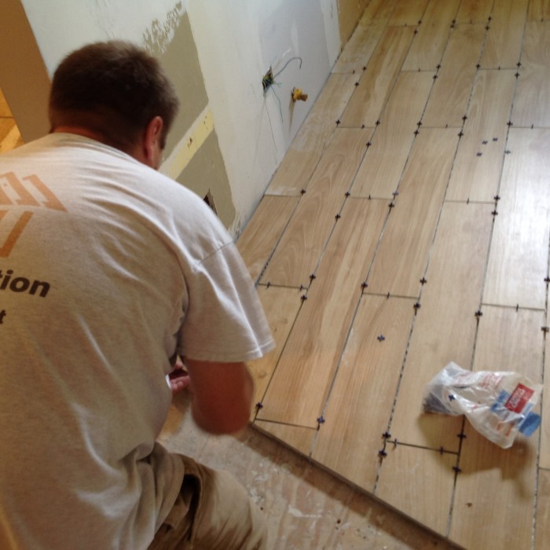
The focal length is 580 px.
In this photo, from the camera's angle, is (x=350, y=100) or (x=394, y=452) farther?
(x=350, y=100)

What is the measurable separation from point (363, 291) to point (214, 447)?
0.79m

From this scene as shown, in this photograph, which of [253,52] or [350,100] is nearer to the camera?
[253,52]

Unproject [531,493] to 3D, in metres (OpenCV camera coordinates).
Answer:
(0.68, 0.58, 1.56)

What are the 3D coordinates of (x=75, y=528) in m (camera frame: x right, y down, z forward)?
(-0.30, 0.38, 0.88)

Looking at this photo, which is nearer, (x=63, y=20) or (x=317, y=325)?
(x=63, y=20)

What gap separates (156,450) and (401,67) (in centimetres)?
293

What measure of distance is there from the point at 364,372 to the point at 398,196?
0.97 meters

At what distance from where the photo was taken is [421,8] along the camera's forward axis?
3.99 metres

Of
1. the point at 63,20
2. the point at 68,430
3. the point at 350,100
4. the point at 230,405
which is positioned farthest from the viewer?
the point at 350,100

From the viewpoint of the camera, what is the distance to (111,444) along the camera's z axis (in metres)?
0.91

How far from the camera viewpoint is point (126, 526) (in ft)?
3.27

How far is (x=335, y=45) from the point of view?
11.9ft

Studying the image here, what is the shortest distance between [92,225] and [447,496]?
1.26 m

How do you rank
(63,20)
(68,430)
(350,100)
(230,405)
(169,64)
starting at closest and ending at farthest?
1. (68,430)
2. (230,405)
3. (63,20)
4. (169,64)
5. (350,100)

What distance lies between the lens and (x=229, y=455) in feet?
5.89

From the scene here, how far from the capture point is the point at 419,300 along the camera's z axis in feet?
6.90

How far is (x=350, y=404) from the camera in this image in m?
1.83

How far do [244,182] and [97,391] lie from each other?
6.14 feet

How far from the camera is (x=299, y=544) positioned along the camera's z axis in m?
1.57

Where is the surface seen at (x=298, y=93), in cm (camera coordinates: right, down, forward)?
(12, -93, 299)

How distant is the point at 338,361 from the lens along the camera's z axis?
1.96m

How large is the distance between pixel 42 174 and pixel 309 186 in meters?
2.00
